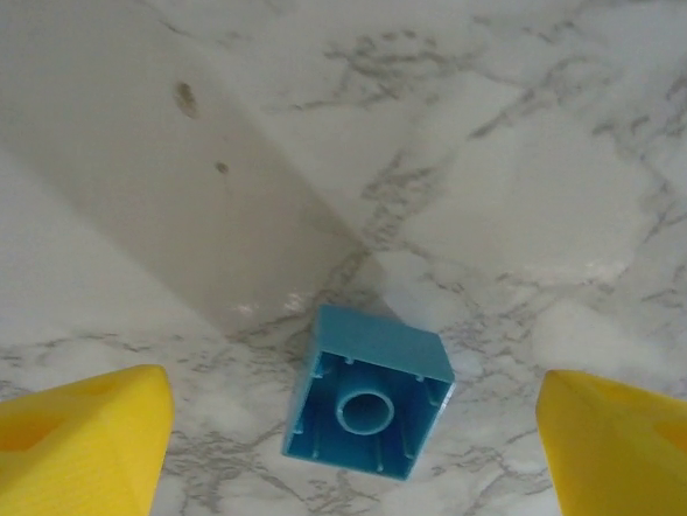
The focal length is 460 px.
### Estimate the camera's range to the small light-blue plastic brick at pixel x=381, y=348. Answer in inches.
I'd say 4.0 inches.

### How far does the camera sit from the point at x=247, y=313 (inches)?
About 4.7 inches.

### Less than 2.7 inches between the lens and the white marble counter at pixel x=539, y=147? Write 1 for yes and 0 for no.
0

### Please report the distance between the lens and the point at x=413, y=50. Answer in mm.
95 millimetres.

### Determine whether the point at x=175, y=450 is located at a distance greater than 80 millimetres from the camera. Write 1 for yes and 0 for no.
1

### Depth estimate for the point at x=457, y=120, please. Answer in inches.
I'd estimate 4.0 inches.

